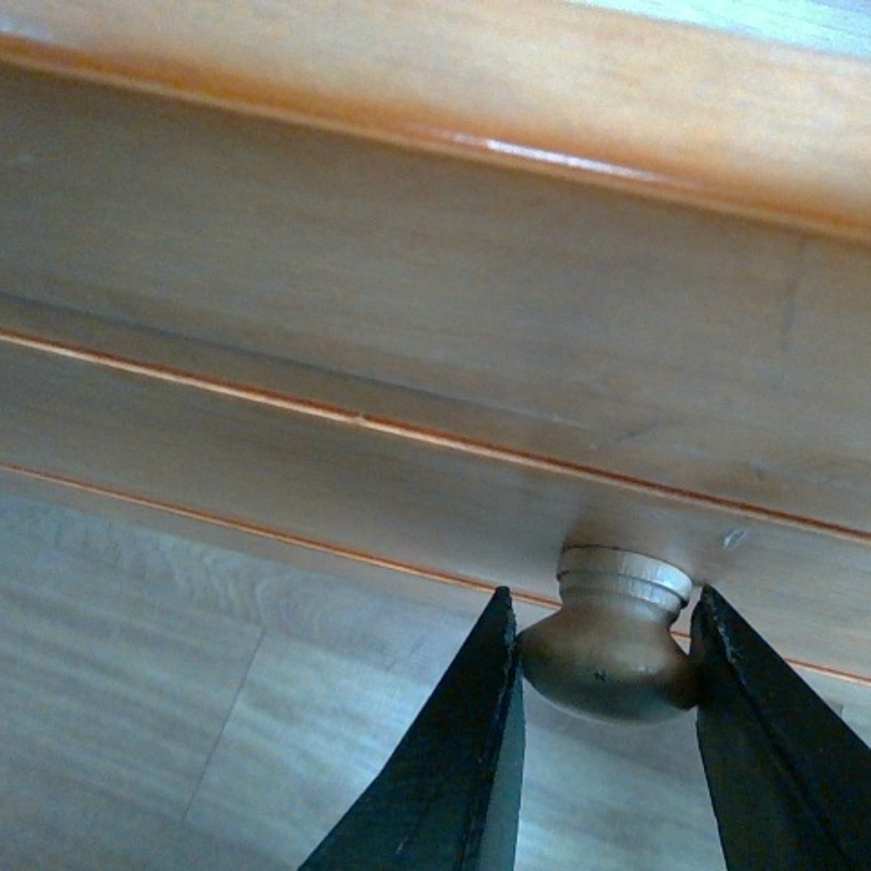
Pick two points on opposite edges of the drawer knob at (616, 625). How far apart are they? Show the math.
Actual size: about 2.0 cm
Endpoints: (608, 721), (624, 551)
Apparent size = sqrt((624 - 608)^2 + (721 - 551)^2) = 171 px
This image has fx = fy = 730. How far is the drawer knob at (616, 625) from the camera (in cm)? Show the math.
Distance from the camera = focal length * actual size / apparent size = 730 * 2.0 / 171 = 8.5 cm
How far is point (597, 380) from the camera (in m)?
0.07
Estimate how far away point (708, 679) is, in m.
0.08
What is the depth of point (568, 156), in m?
0.05
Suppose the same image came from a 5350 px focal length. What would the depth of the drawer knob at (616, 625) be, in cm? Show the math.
Distance from the camera = focal length * actual size / apparent size = 5350 * 2.0 / 171 = 62.6 cm
